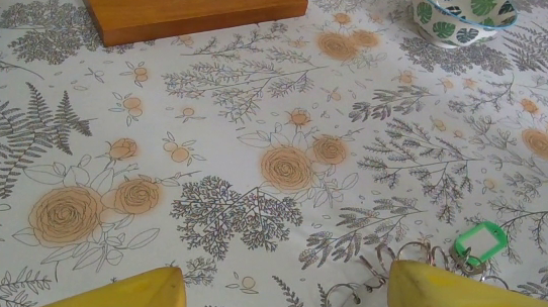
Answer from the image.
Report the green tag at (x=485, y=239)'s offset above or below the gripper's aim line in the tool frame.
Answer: Shift 4.7 in down.
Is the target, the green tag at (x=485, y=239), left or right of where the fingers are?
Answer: Right, that's it.
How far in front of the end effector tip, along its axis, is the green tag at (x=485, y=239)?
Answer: 6.2 in from the fingertips.
